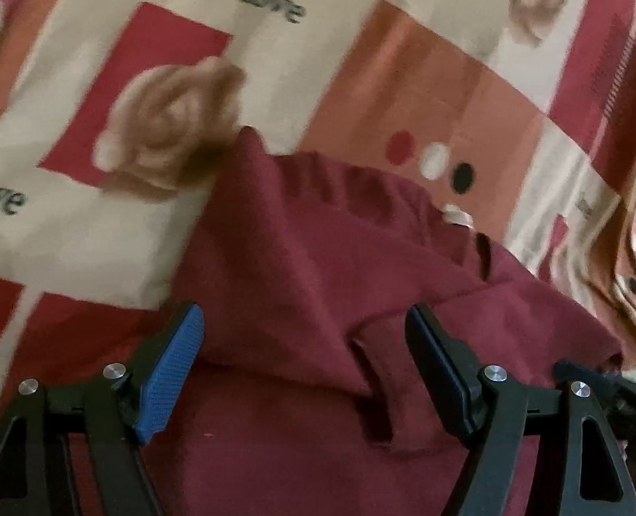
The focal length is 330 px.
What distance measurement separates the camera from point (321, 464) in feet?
0.453

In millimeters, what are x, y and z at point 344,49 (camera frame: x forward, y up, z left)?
(236, 176, -24)

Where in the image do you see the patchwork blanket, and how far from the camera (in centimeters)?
(412, 57), 24.9 centimeters

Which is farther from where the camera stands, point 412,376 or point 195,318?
point 412,376

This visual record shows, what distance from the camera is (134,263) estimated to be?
0.539 ft

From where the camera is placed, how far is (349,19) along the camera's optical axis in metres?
0.222

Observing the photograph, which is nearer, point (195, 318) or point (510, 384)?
point (510, 384)

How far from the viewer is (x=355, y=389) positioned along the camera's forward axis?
0.159 meters

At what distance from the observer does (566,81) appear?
273mm

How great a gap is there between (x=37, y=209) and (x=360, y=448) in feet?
0.766

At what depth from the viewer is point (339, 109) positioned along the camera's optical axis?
261 millimetres

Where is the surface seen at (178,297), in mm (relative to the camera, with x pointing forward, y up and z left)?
(151, -20, 69)

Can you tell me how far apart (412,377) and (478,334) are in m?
0.076

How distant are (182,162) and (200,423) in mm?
179

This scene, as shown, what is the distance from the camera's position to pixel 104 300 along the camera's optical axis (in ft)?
0.471

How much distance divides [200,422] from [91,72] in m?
0.249

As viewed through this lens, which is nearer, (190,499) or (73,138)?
(190,499)

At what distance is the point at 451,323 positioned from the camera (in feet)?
0.692
